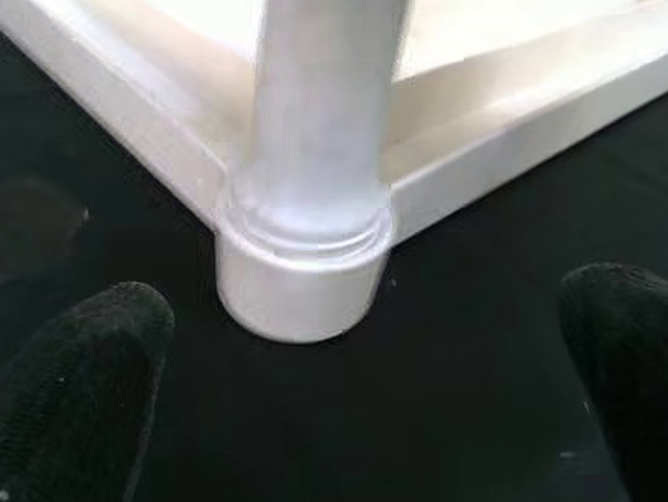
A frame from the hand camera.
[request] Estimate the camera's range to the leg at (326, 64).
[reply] 14.3 cm.
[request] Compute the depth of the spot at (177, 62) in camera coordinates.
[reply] Roughly 25.6 cm from the viewpoint.
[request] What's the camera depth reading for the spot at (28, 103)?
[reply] I'd estimate 27.1 cm.
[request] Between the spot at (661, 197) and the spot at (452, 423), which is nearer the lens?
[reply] Closer: the spot at (452, 423)
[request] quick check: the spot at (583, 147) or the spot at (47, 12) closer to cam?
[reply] The spot at (47, 12) is nearer.
